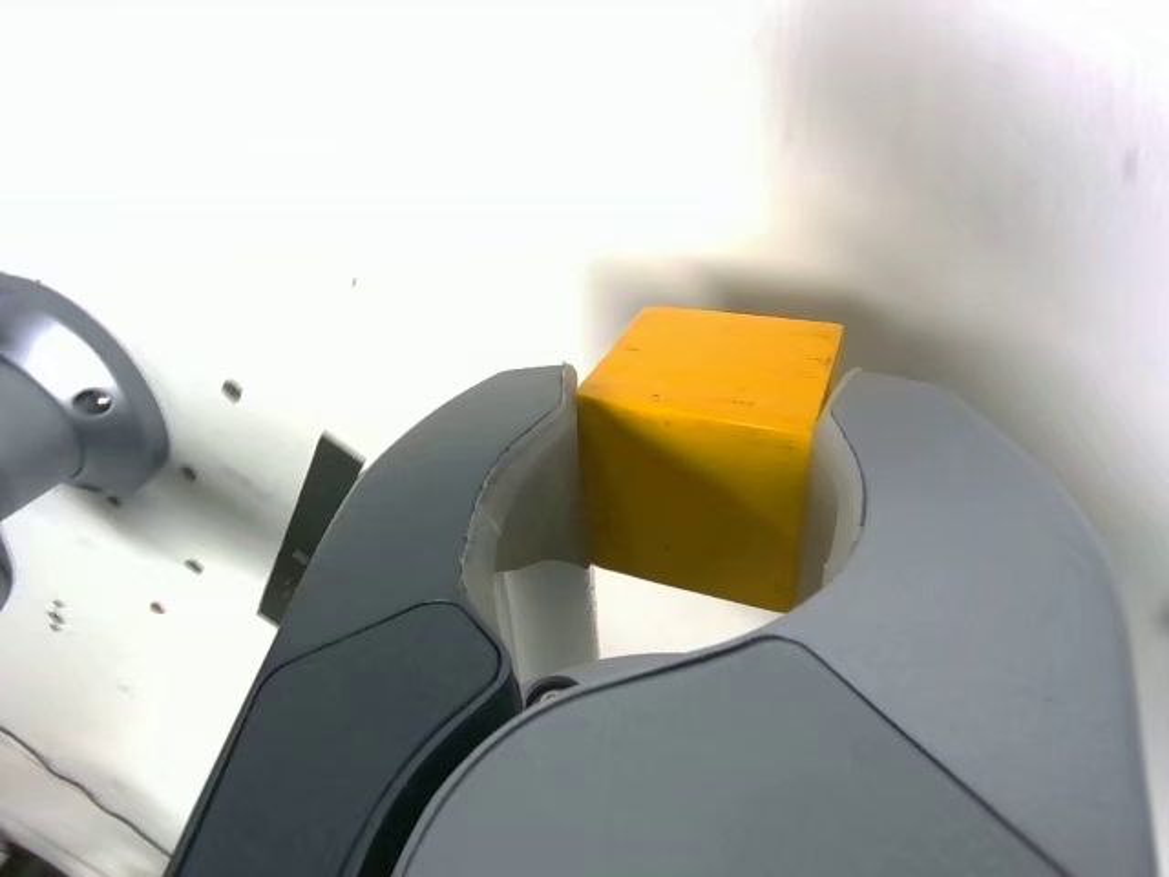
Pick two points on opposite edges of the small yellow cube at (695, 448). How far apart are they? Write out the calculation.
Physical span: about 5.4 cm
Edge pixels: (671, 585), (720, 311)
Span in pixels = sqrt((720 - 671)^2 + (585 - 311)^2) = 278 px
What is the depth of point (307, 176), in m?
0.217
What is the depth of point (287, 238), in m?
0.232
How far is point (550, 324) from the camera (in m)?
0.216
